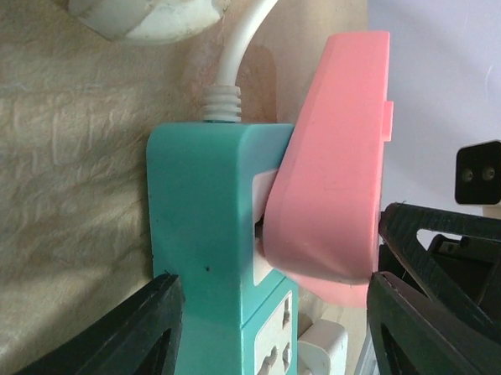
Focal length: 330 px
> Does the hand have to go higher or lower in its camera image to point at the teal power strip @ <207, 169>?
up
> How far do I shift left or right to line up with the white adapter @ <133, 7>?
left: 3.0 cm
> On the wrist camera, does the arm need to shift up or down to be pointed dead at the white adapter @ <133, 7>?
up
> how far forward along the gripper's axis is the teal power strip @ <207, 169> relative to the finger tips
approx. 0.8 cm
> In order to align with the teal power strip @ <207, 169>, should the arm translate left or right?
left
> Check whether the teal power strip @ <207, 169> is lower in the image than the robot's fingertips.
no
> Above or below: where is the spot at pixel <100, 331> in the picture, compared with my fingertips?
below
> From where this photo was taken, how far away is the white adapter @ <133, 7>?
approx. 6.8 cm
